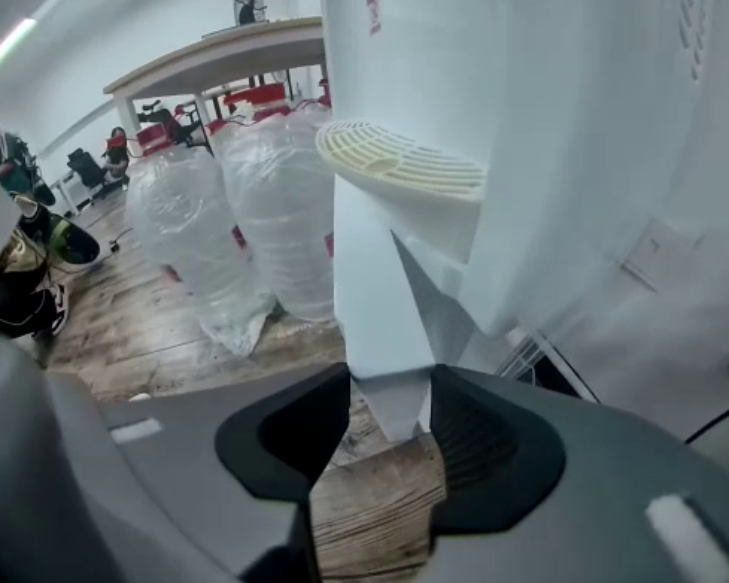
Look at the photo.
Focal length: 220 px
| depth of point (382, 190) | 0.11 metres |
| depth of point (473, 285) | 0.09 metres |
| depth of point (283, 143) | 0.29 metres |
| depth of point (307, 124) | 0.29 metres |
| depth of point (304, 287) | 0.49 metres |
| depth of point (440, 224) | 0.09 metres |
